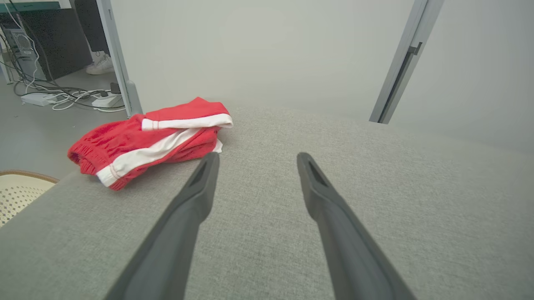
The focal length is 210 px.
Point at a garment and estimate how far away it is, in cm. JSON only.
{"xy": [146, 142], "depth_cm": 22.9}
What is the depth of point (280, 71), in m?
0.681
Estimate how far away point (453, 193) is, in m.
0.243
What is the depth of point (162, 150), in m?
0.229
